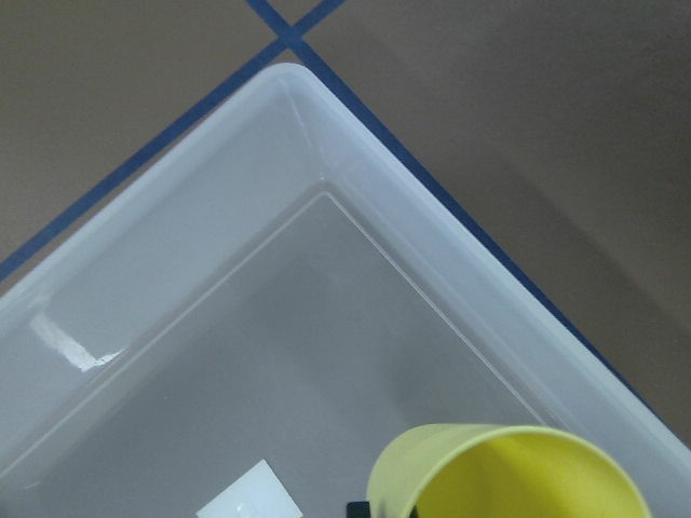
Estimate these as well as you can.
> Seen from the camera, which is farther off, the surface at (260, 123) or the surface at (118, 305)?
the surface at (118, 305)
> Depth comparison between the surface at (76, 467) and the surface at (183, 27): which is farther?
the surface at (183, 27)
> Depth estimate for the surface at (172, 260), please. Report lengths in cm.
24.7 cm
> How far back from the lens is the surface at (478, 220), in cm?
27.4 cm
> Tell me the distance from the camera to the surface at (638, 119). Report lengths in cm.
27.4 cm
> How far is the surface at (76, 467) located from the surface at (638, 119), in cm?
36.1 cm
